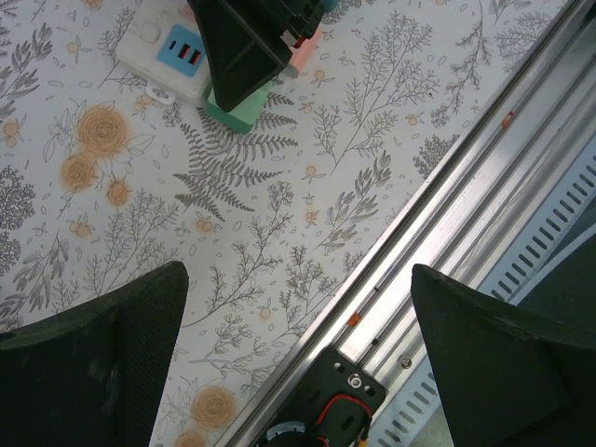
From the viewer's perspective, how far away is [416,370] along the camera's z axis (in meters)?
0.341

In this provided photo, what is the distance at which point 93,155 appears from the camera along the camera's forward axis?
321mm

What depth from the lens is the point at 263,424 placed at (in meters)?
0.331

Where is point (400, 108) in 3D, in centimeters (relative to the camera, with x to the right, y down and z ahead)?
(10.0, -10.8, 34.0)

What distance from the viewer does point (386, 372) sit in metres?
0.339

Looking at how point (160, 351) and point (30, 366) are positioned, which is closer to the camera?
point (30, 366)

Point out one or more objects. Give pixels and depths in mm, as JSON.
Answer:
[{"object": "strip", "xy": [153, 45], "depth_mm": 295}, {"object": "plug", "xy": [239, 104], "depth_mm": 295}, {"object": "aluminium rail", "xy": [466, 177], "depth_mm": 345}]

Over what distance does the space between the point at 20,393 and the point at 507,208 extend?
384mm

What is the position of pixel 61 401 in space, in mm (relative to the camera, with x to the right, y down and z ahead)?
(-46, 35, 71)

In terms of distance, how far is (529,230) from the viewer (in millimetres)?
348

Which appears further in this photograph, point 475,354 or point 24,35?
point 24,35

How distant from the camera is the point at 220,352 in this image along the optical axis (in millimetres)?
329

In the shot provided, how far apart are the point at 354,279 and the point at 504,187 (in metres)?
0.170

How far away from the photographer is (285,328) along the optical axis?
0.333 metres

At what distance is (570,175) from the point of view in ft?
1.152

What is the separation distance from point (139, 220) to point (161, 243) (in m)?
0.029

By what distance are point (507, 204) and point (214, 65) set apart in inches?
11.50

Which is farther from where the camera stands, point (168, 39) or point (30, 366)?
point (168, 39)
